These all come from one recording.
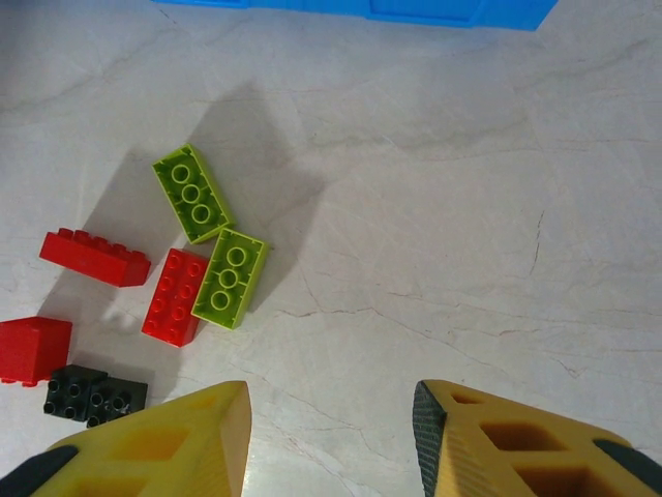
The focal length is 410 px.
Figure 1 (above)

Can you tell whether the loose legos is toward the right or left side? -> left
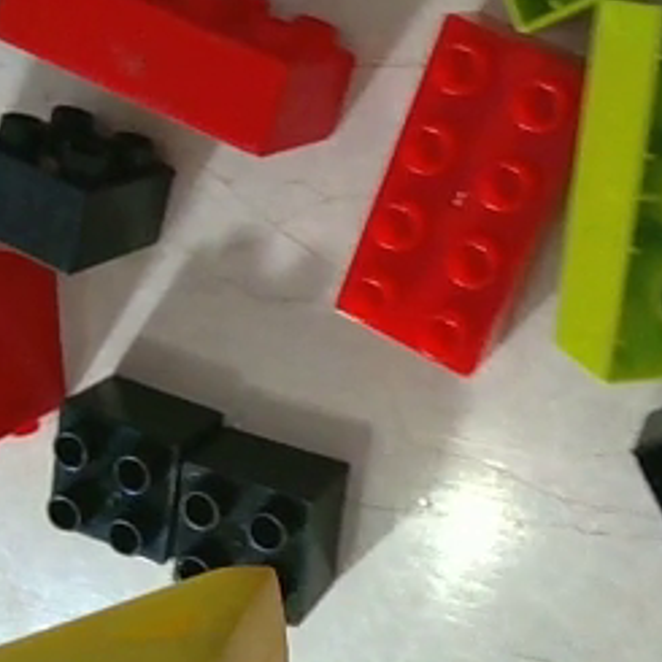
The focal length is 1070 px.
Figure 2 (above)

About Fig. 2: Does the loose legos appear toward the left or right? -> right
